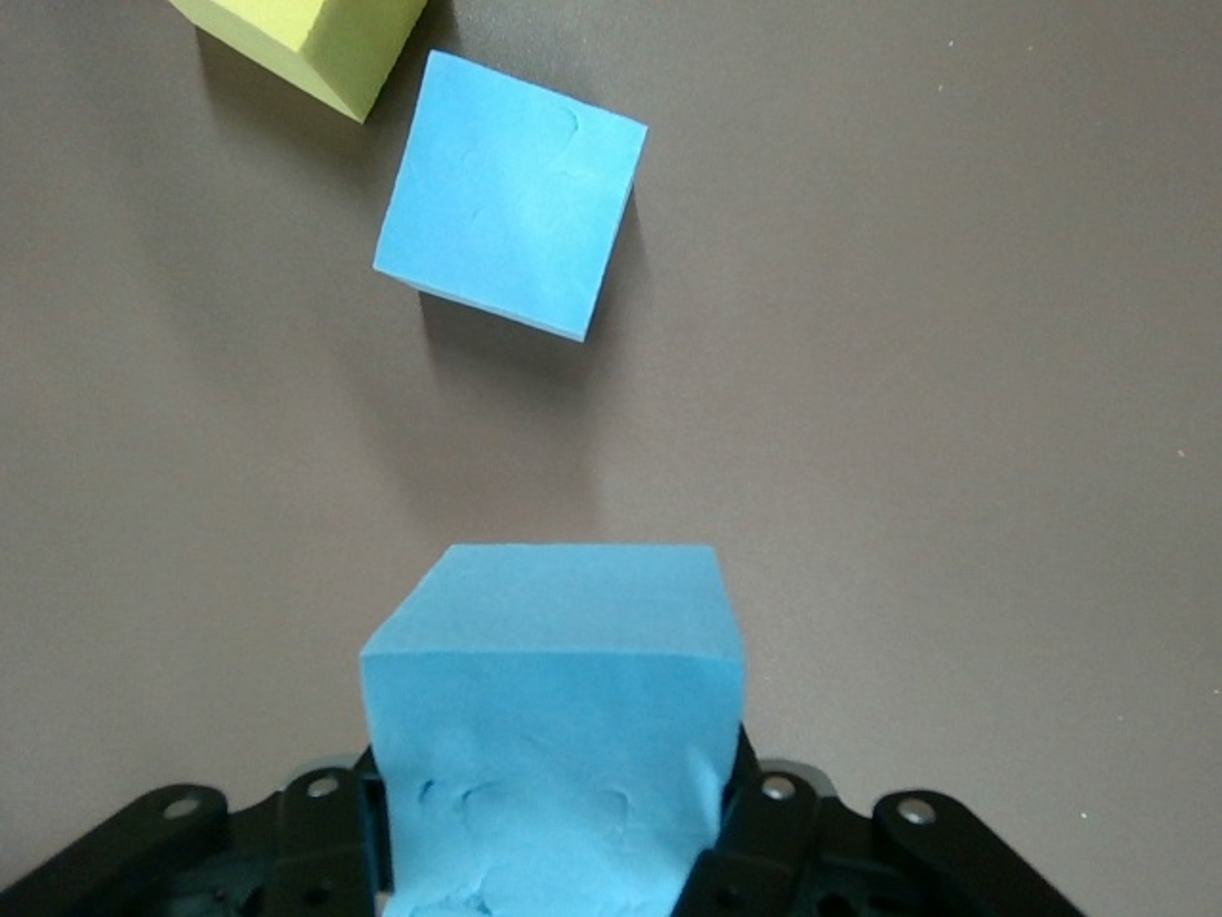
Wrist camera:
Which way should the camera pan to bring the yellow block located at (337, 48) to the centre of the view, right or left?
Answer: Left.
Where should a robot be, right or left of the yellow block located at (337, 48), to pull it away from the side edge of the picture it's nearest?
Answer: Right.
